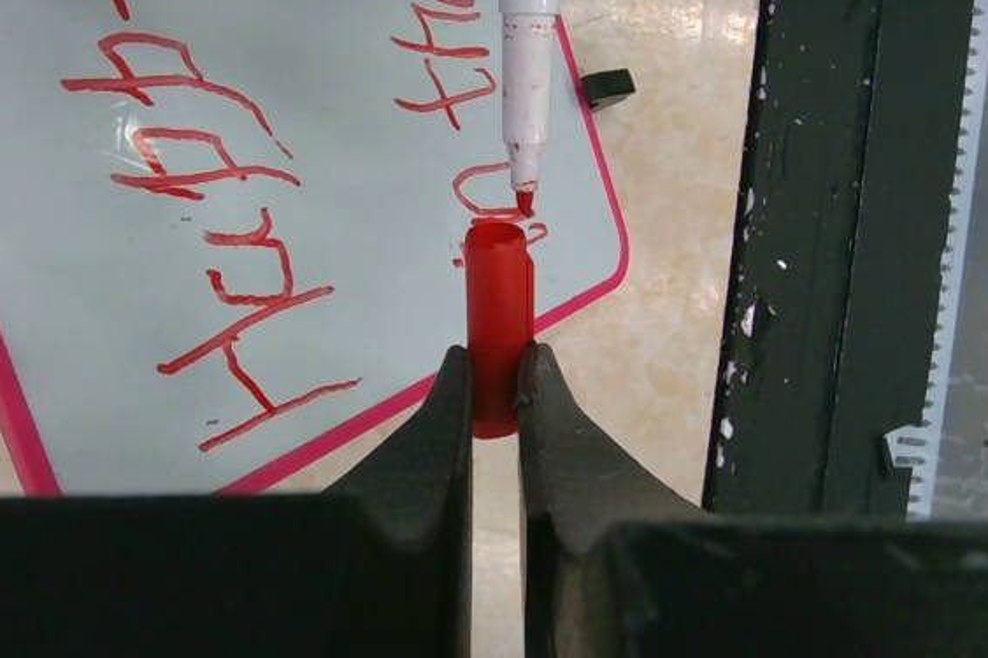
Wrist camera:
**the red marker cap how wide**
Just about 12 mm.

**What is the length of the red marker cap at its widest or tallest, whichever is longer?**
Looks like 41 mm.

